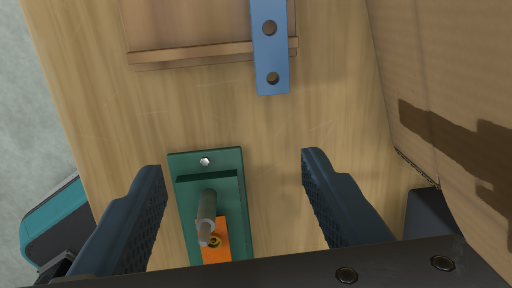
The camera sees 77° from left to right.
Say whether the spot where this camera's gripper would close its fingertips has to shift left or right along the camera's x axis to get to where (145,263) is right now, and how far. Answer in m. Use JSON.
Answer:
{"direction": "left", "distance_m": 0.030}

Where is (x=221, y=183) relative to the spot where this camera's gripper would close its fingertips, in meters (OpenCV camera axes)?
(-0.018, 0.018, 0.107)

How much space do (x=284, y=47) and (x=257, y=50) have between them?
0.061 feet

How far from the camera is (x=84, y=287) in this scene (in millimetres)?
71

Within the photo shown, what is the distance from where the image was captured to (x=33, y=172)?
44.56 inches

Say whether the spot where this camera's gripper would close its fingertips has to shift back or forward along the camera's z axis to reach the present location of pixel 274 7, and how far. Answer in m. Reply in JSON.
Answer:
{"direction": "forward", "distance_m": 0.048}

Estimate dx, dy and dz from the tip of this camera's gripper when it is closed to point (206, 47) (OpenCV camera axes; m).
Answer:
(-0.024, -0.083, 0.067)

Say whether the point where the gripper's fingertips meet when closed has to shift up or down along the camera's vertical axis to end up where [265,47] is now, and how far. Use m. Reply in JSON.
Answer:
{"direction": "up", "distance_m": 0.081}

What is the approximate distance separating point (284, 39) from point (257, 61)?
2.3cm

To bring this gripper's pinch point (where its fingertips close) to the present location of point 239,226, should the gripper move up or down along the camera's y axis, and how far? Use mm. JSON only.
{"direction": "down", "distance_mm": 59}

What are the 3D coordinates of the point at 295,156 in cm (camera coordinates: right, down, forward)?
(3.5, 1.1, 28.6)

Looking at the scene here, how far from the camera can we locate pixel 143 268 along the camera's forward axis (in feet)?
0.382

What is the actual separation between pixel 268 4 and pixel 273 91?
58 millimetres

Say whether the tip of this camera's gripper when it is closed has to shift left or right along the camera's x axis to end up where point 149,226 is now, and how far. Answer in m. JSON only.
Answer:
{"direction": "left", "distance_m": 0.031}

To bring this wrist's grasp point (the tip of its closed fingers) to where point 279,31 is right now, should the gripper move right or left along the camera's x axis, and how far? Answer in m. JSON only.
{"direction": "right", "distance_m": 0.027}

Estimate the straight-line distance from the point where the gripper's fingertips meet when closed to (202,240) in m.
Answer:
0.078

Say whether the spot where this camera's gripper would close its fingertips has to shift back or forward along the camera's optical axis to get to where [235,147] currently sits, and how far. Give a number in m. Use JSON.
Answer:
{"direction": "forward", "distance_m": 0.111}

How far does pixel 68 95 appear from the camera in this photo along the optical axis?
0.249 meters

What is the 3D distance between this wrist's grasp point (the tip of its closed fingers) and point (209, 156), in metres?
0.114

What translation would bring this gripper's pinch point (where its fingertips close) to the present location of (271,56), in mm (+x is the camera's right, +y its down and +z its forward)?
(22, -75, 61)
